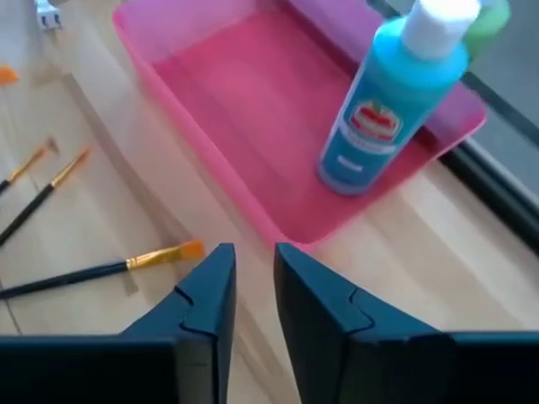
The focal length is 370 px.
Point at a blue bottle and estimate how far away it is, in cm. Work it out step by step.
Location: (381, 101)
Endpoints: (367, 53), (435, 108)
Span in the image = √((435 - 367)² + (108 - 53)²) = 87 px
Actual span ≈ 4.8 cm
Distance from the camera = focal length · actual span / span in the image = 370 · 4.8 / 87 = 20.4 cm
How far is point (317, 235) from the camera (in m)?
0.29
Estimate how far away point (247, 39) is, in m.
0.38
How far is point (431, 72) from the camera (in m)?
0.18
